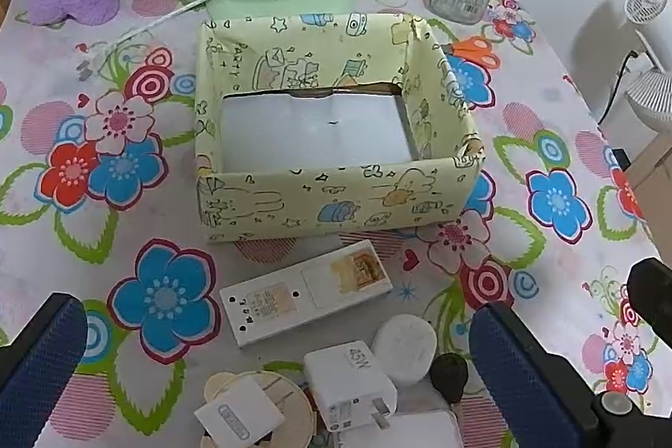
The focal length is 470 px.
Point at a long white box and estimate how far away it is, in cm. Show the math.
Position in the image: (306, 293)
Endpoints: (229, 319), (382, 266)
Size in pixels = sqrt((382 - 229)**2 + (319 - 266)**2) = 162 px
True size ~ 11.9 cm
Distance from the camera = focal length * true size / size in pixels = 470 * 11.9 / 162 = 34.5 cm
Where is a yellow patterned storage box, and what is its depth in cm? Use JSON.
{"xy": [332, 197], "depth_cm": 30.9}
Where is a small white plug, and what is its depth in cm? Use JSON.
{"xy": [237, 418], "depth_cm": 26.0}
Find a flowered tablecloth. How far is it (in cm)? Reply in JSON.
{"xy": [29, 227], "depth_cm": 35.9}
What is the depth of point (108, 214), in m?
0.371
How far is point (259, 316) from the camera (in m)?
0.315
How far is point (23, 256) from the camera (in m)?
0.344
